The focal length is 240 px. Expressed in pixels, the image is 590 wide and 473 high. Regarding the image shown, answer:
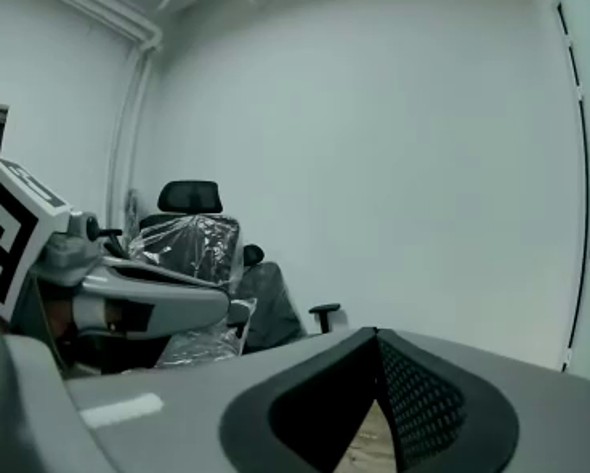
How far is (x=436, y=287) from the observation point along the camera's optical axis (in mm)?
1093

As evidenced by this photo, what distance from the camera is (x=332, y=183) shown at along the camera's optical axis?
54.18 inches

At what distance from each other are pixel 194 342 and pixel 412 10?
2.17 m

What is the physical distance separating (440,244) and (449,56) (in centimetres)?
108.9

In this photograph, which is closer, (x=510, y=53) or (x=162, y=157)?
(x=510, y=53)

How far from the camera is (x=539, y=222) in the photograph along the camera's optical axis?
755 mm

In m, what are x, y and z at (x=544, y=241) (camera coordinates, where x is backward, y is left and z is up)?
(-0.745, -1.152, -0.050)

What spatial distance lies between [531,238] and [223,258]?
1.48 m

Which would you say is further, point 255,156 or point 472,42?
point 255,156

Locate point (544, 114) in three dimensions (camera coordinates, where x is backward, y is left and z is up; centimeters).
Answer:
(-68.2, -118.7, 61.7)

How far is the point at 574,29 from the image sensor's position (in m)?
0.37

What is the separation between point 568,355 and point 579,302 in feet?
0.92

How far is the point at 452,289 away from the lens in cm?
104.6

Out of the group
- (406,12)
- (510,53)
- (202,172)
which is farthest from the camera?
(202,172)

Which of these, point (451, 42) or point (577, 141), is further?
point (451, 42)

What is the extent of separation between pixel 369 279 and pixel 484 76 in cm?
132.8

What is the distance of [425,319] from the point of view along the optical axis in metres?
1.14

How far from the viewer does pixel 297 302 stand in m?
1.56

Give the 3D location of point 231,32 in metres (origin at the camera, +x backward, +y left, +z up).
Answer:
(-1.842, 0.698, 1.766)

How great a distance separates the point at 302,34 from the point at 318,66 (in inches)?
14.40

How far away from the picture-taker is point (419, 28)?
1.03m

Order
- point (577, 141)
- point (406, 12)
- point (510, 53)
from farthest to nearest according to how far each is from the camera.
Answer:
1. point (406, 12)
2. point (510, 53)
3. point (577, 141)

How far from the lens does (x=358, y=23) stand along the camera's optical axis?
1239 millimetres
